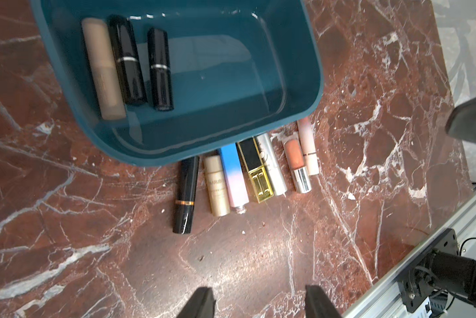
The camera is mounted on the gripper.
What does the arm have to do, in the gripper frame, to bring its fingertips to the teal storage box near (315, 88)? Right by 0.069 meters, up by 0.051 meters and forward by 0.221 meters.
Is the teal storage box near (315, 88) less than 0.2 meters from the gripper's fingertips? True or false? False.
